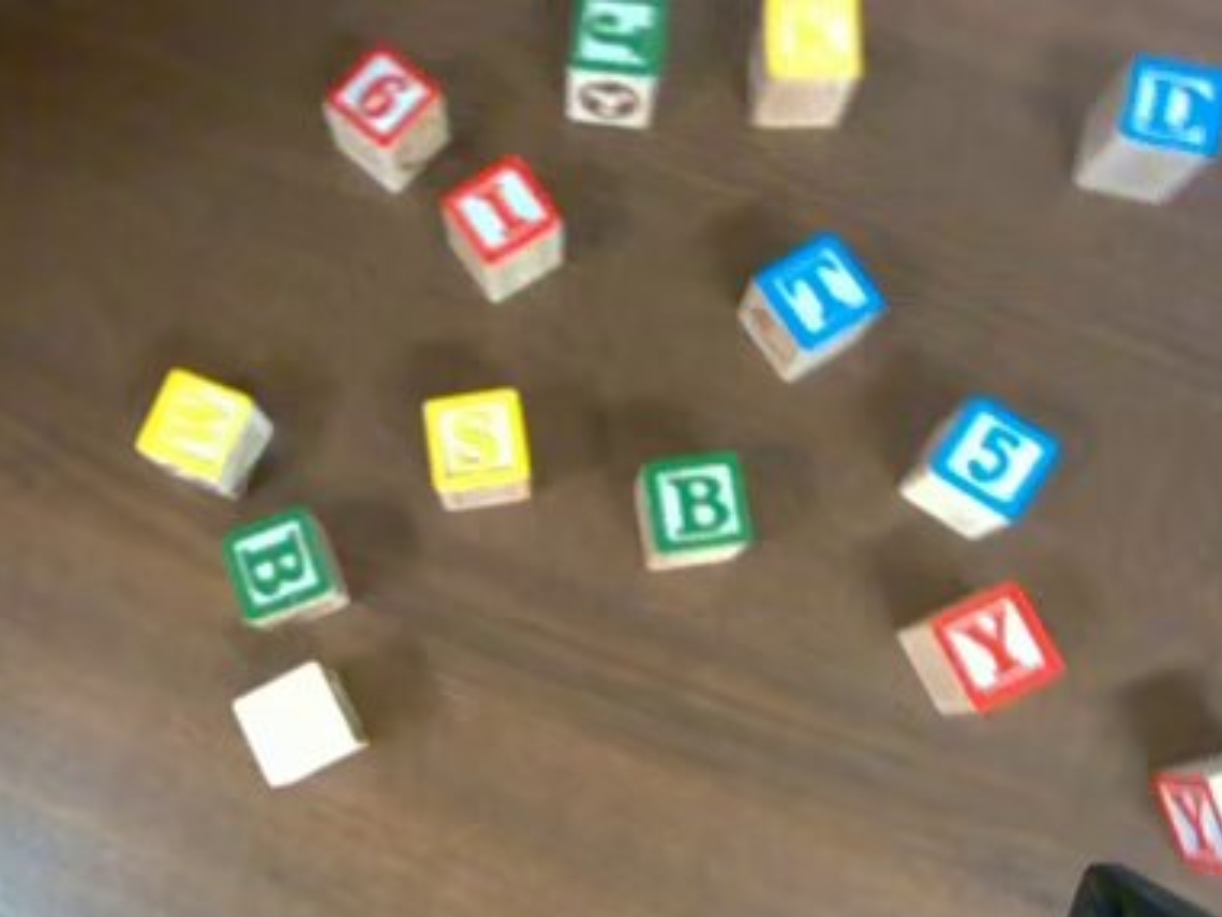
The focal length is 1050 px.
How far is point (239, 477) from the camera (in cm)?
36.2
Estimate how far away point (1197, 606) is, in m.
0.342
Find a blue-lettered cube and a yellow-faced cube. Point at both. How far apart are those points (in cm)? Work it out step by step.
Blue-lettered cube: at (811, 307), depth ≈ 33.5 cm
Yellow-faced cube: at (467, 419), depth ≈ 33.7 cm
Difference in the image plane ≈ 11.6 cm
Depth difference = 33.7 - 33.5 = 0.2 cm
Total distance = sqrt(difference in the image plane^2 + depth difference^2) = sqrt(11.6^2 + 0.2^2) = 11.6 cm
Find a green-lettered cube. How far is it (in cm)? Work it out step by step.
Pixel: (281, 564)
Opposite edges: (265, 523), (300, 620)
Size in the image = sqrt((300 - 265)^2 + (620 - 523)^2) = 103 px
Physical size ≈ 3.3 cm
Depth = focal length * physical size / size in the image = 1050 * 3.3 / 103 = 33.6 cm
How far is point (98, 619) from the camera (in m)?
0.369
